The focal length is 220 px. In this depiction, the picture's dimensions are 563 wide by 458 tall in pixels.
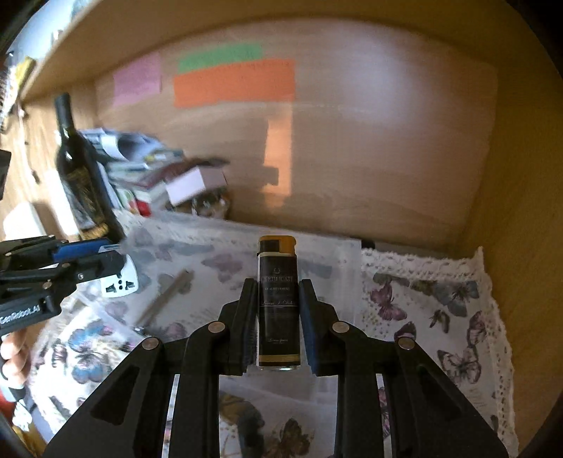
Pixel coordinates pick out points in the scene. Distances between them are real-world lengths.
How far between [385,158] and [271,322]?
10.83 inches

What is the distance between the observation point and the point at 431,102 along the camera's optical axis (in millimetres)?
196

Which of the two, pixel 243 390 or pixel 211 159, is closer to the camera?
pixel 243 390

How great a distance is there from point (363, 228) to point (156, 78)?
0.448m

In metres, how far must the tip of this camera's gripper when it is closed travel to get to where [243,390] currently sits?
0.108

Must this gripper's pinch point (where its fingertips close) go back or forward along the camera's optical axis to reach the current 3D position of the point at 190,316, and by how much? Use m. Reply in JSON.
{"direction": "forward", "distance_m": 0.086}

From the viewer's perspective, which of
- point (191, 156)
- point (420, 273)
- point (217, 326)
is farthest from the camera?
point (191, 156)

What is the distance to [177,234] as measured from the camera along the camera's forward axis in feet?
0.988

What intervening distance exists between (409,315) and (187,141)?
0.419m

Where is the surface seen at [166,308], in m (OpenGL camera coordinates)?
(-0.128, -0.087, -0.221)

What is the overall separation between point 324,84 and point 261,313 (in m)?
0.279

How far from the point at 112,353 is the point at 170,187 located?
24.8 centimetres

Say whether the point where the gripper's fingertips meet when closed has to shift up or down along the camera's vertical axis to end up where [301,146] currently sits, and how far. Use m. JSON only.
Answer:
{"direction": "up", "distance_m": 0.163}

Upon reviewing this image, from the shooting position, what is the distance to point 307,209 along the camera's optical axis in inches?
13.69

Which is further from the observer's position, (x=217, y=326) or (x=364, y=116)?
(x=364, y=116)

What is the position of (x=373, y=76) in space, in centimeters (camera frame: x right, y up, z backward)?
(12.6, 20.3, -20.7)

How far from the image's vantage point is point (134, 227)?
0.315 m

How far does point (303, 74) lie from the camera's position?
231mm

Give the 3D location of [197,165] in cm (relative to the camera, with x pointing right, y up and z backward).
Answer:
(-11.5, 10.1, -29.5)

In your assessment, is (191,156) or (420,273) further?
(191,156)

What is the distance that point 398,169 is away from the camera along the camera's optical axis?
0.885 ft

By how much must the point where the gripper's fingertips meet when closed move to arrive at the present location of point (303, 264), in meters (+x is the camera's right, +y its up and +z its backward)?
(0.035, -0.004, -0.152)

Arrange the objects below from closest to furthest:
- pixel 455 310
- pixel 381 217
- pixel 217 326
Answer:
pixel 217 326, pixel 455 310, pixel 381 217

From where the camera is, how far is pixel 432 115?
0.206 m

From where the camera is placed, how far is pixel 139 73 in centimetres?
25.9

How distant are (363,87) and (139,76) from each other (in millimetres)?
384

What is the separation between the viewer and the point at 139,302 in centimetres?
22.2
